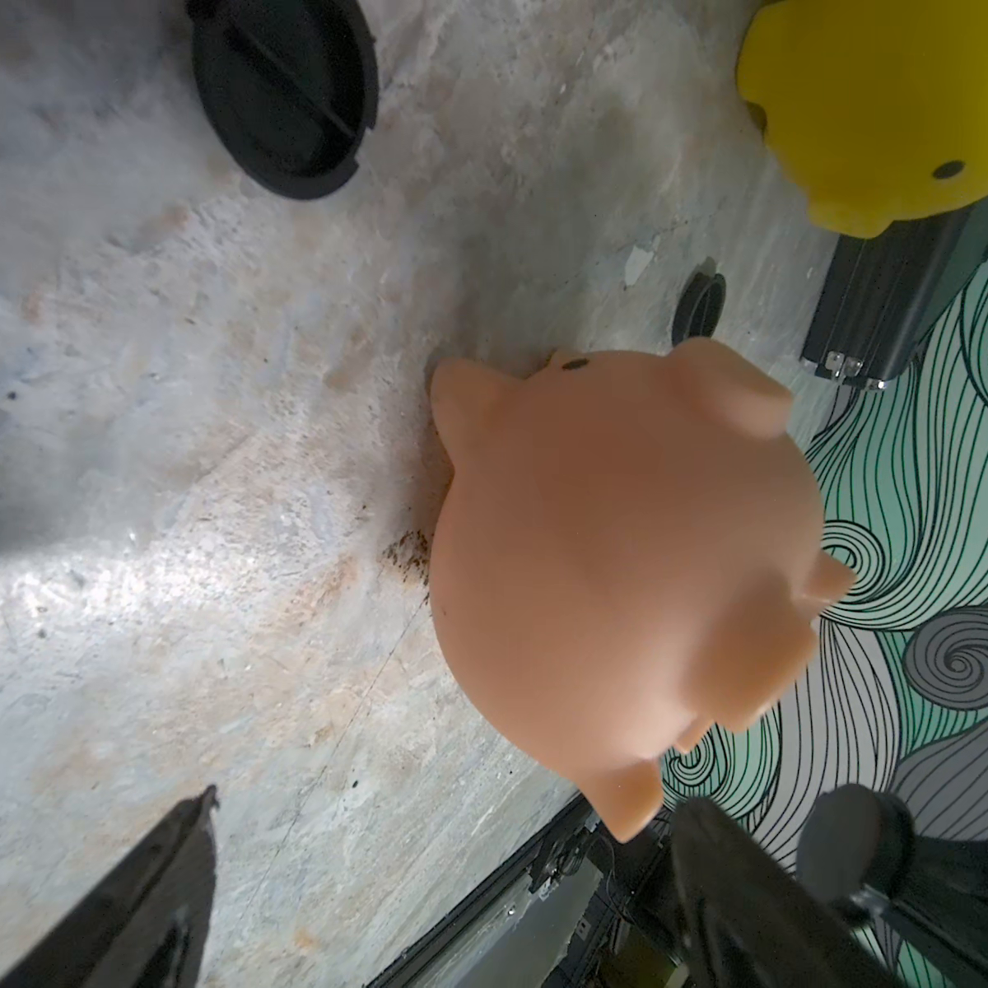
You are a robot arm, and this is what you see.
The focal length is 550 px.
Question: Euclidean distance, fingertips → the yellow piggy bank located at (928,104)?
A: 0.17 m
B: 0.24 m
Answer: B

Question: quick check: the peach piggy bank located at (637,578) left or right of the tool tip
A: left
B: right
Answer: B

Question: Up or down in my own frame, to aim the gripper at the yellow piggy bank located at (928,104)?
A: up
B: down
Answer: A

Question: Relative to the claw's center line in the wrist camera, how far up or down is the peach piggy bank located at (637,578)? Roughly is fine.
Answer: up: 0.02 m

